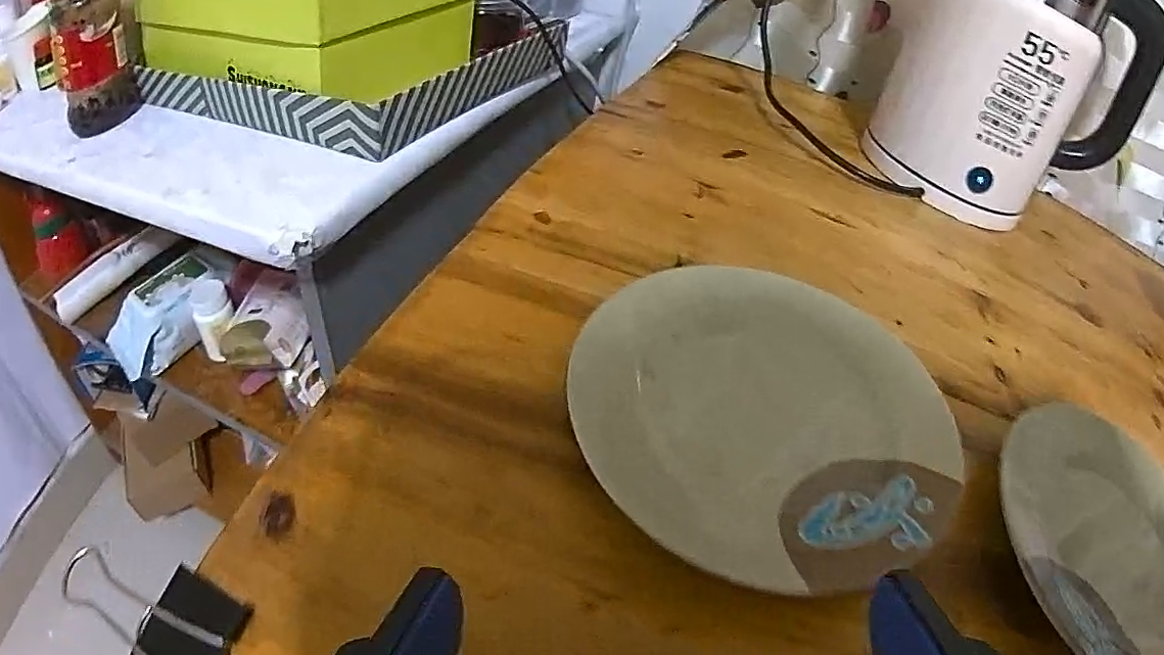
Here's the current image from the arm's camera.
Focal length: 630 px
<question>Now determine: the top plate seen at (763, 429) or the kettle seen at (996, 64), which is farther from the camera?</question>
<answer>The kettle.</answer>
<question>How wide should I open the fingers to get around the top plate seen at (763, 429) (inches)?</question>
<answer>5.7 in.</answer>
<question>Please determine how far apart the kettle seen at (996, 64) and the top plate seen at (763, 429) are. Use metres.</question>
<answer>0.316 m.</answer>
